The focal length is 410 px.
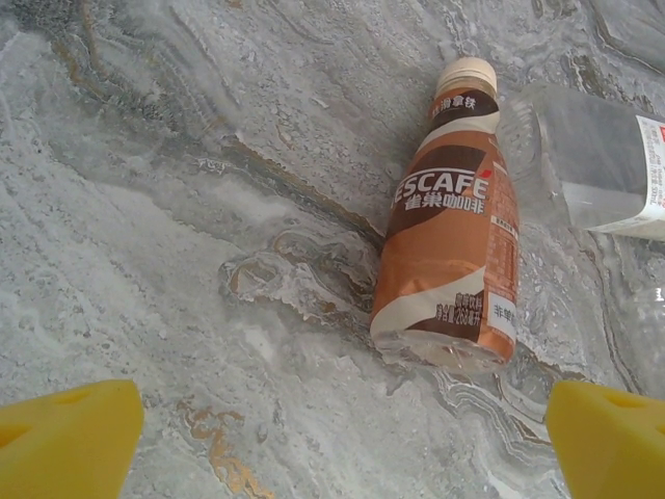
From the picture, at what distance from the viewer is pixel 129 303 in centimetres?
16.4

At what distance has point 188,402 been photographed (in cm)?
16.5

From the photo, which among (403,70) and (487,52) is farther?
(487,52)

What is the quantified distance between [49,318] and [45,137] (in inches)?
2.90

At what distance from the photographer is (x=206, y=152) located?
0.188 meters

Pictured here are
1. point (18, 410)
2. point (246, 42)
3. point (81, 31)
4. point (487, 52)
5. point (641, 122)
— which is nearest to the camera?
point (18, 410)

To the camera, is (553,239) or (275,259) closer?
(275,259)

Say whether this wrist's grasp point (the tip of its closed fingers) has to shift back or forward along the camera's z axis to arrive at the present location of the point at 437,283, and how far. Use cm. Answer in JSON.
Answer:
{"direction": "forward", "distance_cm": 6.1}

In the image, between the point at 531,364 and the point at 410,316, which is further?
the point at 531,364

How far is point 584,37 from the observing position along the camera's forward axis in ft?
1.026

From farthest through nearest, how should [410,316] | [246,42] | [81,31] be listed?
1. [246,42]
2. [81,31]
3. [410,316]

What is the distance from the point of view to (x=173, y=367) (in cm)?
16.6

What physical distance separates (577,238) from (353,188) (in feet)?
0.526

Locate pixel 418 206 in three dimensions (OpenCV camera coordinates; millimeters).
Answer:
(34, -18, 172)

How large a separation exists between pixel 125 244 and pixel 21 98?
0.072m

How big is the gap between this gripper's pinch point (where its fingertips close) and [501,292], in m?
0.089

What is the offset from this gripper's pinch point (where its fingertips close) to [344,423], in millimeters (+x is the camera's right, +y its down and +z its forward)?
(2, 45, 94)

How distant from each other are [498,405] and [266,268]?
0.144 meters

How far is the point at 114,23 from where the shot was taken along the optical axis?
18.4cm

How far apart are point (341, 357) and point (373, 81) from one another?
5.98 inches

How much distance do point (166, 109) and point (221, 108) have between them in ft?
0.081

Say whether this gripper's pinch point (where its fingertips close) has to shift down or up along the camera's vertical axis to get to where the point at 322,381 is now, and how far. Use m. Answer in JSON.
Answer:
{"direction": "down", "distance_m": 0.025}

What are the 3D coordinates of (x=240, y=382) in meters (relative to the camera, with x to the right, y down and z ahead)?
(-0.041, 0.056, 0.174)

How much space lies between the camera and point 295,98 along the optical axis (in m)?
0.210

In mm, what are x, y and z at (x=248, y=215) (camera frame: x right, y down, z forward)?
(-41, -16, 189)

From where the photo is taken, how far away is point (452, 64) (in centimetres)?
22.6

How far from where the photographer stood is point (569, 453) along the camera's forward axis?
85 millimetres
